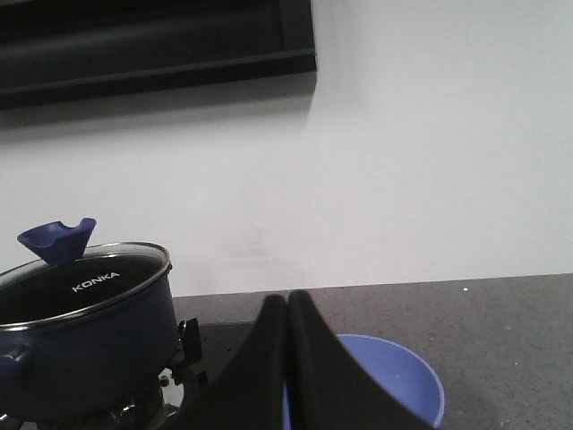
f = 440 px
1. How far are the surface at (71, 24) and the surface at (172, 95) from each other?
The distance is about 14.4 cm.
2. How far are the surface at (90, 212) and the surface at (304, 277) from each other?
The distance is about 33.9 cm.
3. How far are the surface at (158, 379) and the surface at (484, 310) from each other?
The distance is about 39.3 cm.
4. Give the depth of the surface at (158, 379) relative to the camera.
About 45.7 cm from the camera.
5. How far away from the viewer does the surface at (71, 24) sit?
Estimated at 55.2 cm.
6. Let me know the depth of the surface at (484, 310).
Roughly 55.0 cm from the viewpoint.
